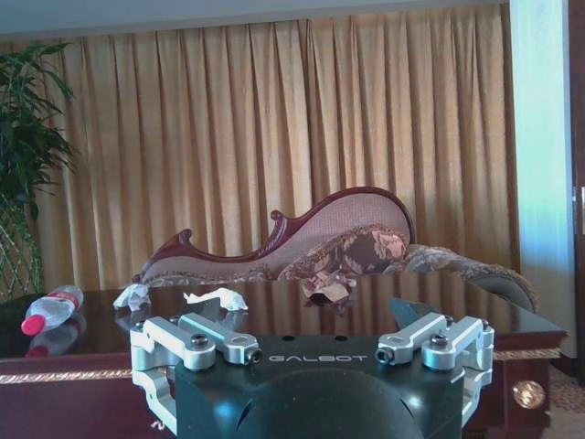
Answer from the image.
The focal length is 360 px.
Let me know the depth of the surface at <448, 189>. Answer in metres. 2.69 m
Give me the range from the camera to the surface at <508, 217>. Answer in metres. 2.64 m
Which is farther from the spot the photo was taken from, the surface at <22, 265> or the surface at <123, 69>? The surface at <123, 69>
